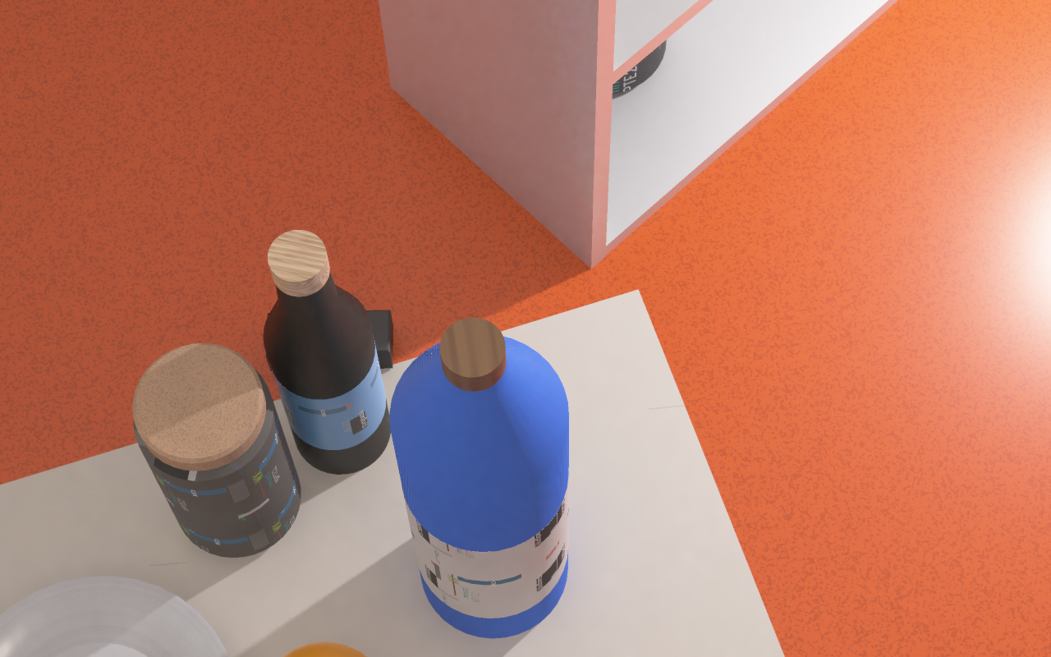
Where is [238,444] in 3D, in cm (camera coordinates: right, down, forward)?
(-15.2, 6.2, 105.6)

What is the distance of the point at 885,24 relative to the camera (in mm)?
1344

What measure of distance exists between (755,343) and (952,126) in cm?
20.7

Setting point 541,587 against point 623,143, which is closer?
point 541,587

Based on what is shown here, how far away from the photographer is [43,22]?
1.356 meters

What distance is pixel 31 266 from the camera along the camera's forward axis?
4.186 feet

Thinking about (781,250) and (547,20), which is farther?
(781,250)

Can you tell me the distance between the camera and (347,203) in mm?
1292

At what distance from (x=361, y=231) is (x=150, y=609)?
0.281 m

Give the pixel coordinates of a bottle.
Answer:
(485, 478)

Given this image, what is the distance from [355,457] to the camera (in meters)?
1.192

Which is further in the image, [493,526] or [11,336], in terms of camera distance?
[11,336]

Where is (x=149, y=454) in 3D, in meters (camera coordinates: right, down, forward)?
(-0.203, 0.068, 1.073)

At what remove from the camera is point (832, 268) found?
1.265 metres

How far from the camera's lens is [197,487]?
1.077 metres

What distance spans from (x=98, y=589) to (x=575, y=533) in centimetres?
28.3

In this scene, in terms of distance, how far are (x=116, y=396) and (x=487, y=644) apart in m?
0.282

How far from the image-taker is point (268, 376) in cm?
124.0
